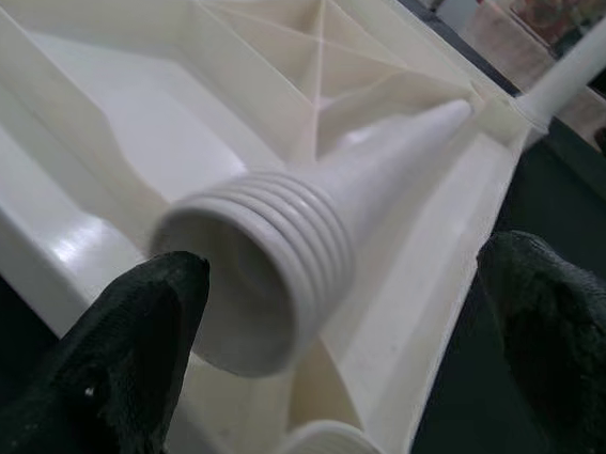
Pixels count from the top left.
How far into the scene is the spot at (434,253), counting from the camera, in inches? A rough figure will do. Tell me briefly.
It's 8 inches away.
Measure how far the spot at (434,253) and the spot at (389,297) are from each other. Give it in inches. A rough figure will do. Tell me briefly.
roughly 2 inches
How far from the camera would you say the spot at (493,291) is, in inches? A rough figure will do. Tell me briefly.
Estimated at 4 inches.
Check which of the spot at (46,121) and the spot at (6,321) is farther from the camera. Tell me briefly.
The more distant is the spot at (46,121).
